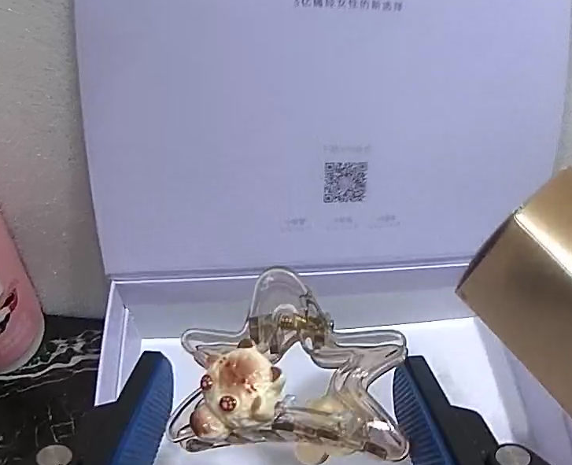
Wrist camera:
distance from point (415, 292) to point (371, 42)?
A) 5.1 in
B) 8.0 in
A
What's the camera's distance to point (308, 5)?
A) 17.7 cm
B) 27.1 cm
A
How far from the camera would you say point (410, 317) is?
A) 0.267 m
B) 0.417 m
A
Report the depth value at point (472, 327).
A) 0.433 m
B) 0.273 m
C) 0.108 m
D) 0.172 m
B
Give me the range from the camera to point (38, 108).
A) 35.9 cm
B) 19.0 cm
B
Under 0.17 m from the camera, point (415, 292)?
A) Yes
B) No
B
